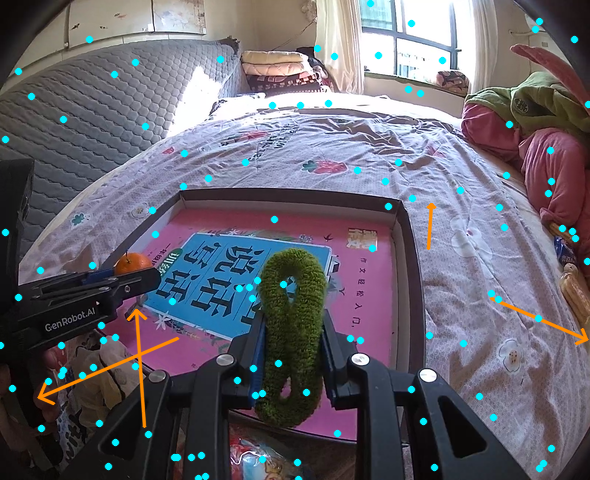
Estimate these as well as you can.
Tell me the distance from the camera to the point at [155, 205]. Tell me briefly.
It's 0.319 m away.
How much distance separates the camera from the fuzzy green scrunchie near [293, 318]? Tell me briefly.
The depth is 0.098 m.
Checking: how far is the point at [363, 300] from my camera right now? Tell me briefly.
Approximately 0.168 m.
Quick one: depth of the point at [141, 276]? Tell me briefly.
It's about 0.147 m away.
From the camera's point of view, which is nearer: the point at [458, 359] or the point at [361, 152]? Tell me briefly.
The point at [458, 359] is closer to the camera.
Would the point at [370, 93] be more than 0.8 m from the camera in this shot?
Yes
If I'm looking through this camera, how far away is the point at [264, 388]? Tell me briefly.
Somewhere near 0.088 m.
